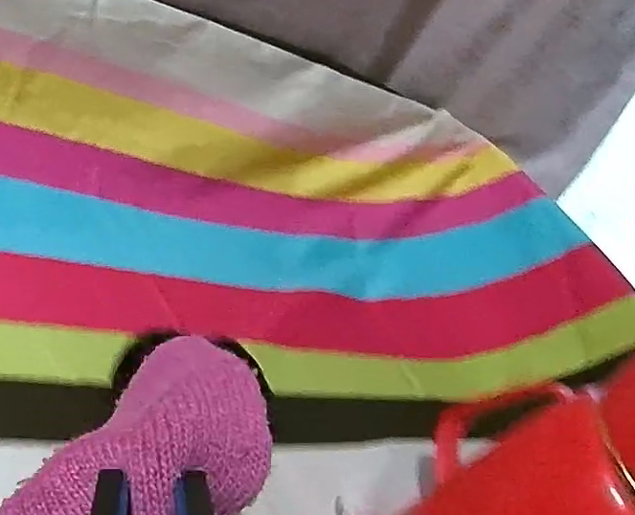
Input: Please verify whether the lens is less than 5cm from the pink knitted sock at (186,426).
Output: No
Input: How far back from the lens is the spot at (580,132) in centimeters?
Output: 58.9cm
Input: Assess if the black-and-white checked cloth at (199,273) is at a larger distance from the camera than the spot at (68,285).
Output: Black-and-white checked cloth not found
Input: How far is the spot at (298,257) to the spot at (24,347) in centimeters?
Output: 26.8cm
